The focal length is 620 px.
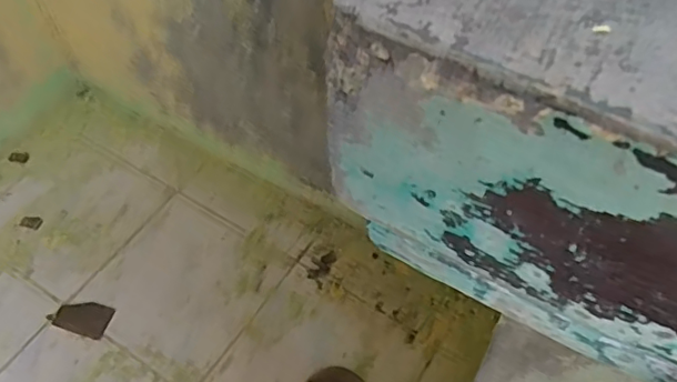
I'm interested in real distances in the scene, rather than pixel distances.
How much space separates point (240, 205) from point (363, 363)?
16.18 inches

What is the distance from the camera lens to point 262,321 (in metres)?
1.096

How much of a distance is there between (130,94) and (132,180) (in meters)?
0.220

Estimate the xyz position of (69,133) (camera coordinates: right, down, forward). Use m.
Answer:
(-0.612, -0.130, 1.405)

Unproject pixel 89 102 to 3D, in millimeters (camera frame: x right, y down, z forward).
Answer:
(-577, -204, 1432)

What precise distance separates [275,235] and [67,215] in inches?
17.03

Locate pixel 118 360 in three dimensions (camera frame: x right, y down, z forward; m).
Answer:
(-0.378, 0.290, 1.061)

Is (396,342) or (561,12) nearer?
(561,12)

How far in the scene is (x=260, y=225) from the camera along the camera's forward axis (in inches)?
48.05

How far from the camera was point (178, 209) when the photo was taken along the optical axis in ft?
4.152

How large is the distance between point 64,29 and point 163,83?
0.327m

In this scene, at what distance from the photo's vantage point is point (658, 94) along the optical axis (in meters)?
0.110

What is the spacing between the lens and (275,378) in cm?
104.4

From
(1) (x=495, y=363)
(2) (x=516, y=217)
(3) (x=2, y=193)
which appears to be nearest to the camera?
(2) (x=516, y=217)

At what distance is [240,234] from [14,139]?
565mm

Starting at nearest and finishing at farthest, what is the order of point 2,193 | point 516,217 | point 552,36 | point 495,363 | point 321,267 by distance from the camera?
point 552,36 → point 516,217 → point 495,363 → point 321,267 → point 2,193

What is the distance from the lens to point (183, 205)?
1.268 meters

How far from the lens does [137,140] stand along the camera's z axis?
1.354m

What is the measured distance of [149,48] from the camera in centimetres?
119.6

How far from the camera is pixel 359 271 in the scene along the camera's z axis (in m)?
1.141

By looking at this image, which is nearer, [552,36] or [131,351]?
[552,36]

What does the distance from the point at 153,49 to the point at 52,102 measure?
0.356 meters
